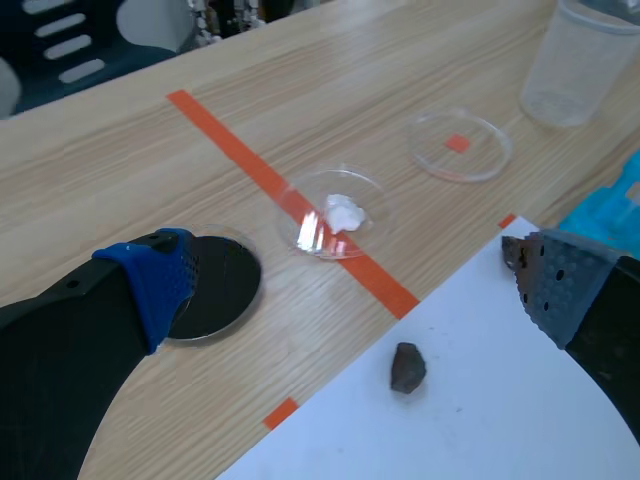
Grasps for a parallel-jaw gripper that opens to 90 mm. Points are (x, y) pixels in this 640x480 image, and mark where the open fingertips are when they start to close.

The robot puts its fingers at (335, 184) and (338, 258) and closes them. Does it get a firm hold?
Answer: Yes

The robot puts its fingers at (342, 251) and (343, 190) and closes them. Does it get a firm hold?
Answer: Yes

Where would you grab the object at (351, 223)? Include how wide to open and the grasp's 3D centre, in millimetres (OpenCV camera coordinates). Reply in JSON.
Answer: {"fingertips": [[309, 215], [377, 220]], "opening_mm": 51, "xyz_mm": [15, -22, 296]}

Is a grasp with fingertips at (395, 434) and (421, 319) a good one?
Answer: Yes

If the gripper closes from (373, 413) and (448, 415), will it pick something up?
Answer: No

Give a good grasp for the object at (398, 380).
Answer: [[370, 370], [440, 370]]

